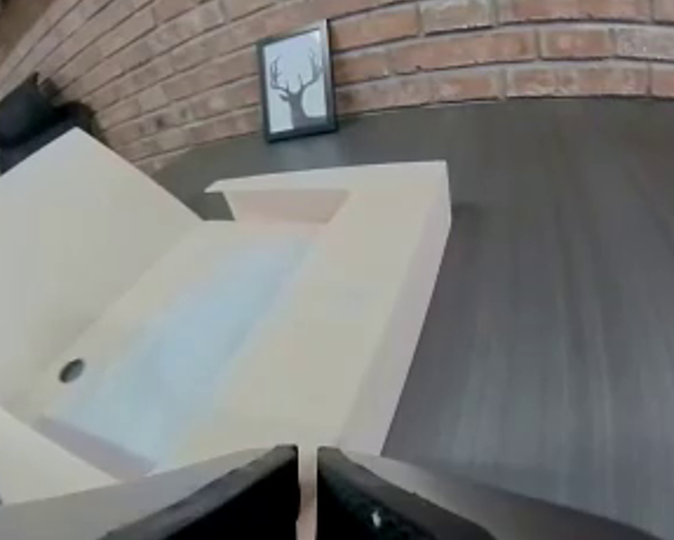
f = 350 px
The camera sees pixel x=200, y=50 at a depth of 26.1 inches.
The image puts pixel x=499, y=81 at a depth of 20.6 inches.
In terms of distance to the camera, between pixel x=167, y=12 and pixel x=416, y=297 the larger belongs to pixel x=167, y=12.
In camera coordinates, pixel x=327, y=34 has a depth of 21.9 inches.
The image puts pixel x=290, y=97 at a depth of 24.2 inches.
